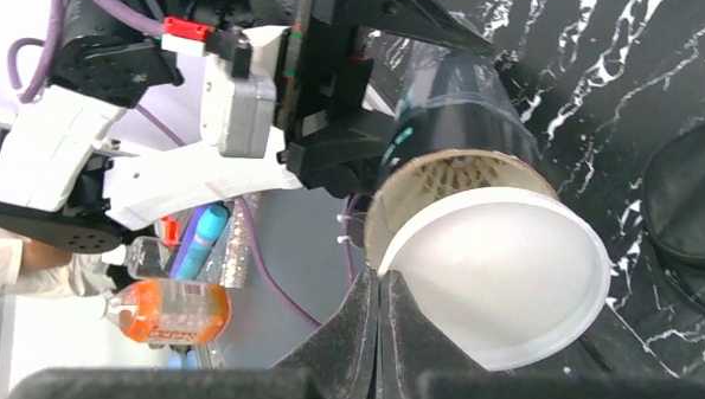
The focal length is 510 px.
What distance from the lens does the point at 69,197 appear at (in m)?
0.522

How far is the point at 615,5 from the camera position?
0.415m

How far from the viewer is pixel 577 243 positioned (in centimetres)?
13.6

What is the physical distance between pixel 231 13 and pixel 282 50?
2.37 inches

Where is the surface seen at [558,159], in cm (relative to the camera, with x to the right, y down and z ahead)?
(17.7, -3.4, 42.9)

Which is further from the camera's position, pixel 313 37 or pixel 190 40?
pixel 313 37

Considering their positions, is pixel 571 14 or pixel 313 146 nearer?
pixel 313 146

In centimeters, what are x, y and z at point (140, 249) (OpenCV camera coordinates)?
(-35.2, 8.4, 87.4)

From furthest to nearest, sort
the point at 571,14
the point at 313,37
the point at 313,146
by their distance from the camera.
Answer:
the point at 571,14 > the point at 313,146 > the point at 313,37

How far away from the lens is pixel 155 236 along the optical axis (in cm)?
110.0

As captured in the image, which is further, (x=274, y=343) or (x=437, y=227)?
(x=274, y=343)

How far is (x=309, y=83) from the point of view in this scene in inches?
12.63

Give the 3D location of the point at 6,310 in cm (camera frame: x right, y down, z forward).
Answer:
(-152.2, 49.3, 233.1)

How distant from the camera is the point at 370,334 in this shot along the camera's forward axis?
0.309 feet

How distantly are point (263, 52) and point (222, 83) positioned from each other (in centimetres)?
4.5

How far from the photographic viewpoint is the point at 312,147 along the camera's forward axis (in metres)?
0.320

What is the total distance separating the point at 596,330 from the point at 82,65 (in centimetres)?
41.0

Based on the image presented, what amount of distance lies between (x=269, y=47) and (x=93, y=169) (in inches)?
12.89

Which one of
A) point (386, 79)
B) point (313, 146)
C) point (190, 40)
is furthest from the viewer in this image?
point (386, 79)

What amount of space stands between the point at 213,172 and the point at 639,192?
14.69 inches

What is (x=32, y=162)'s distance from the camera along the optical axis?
0.446 metres

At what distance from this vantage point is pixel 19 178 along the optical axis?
46.0 centimetres

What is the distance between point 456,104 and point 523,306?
0.289ft
